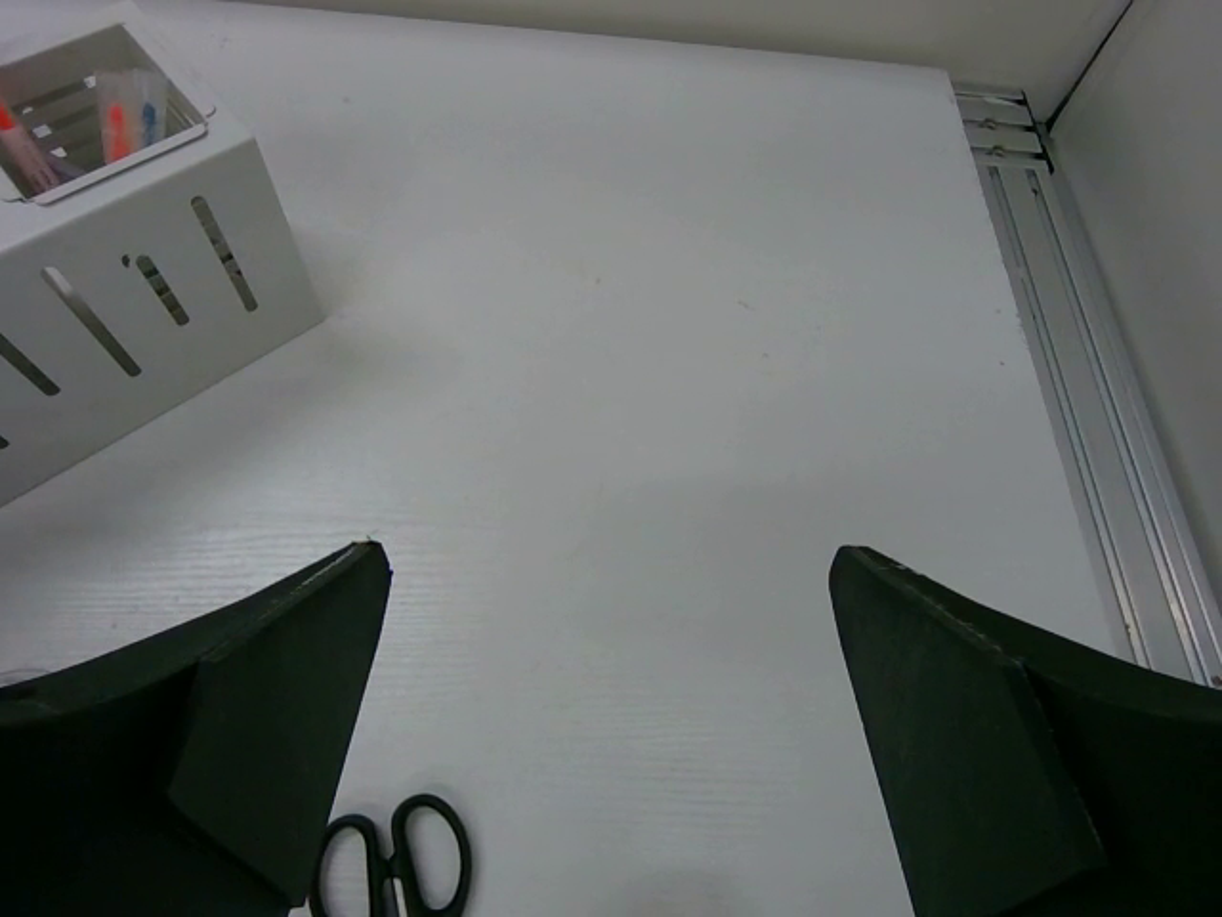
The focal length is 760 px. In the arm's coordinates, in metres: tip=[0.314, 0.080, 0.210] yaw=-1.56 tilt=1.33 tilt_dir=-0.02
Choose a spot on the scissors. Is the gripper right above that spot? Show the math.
Scissors: pixel (396, 868)
Going straight down, the gripper lands at: (565, 714)
Offset right in the image ≈ -0.067 m
Offset up in the image ≈ -0.061 m
Image right, in the arm's axes = (cos(yaw), sin(yaw)) = (cos(-1.56), sin(-1.56)) = (0.011, -1.000)
Image up, in the arm's axes = (-sin(yaw), cos(yaw)) = (1.000, 0.011)
Move = offset right * image right + offset up * image up = -0.067 * (0.011, -1.000) + (-0.061) * (1.000, 0.011) = (-0.062, 0.066) m
New position = tip + move = (0.314, 0.080) + (-0.062, 0.066) = (0.252, 0.146) m
Distance to move = sqrt((-0.062)^2 + 0.066^2) = 0.091 m
Lined up (within 0.02 m)? 0.091 >= 0.02, so no
